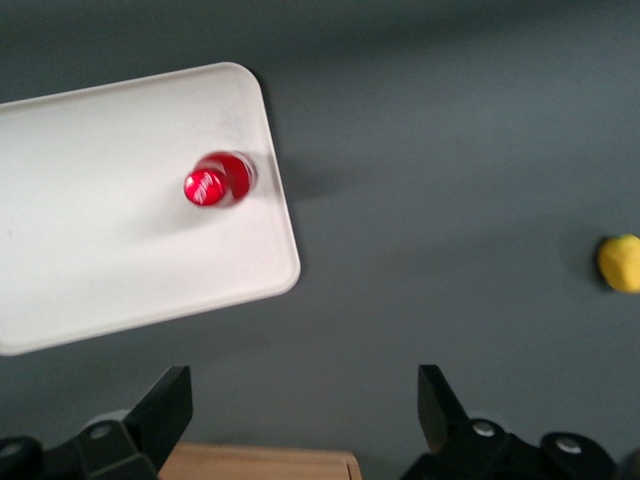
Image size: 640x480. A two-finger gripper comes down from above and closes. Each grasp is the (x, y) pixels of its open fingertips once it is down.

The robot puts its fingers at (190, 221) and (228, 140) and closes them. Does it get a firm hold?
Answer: Yes

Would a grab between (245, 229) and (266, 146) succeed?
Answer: No

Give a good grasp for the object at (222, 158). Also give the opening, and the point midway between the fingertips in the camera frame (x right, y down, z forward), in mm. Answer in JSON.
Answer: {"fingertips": [[210, 226], [219, 138]], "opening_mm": 69, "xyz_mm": [-86, -44, 299]}

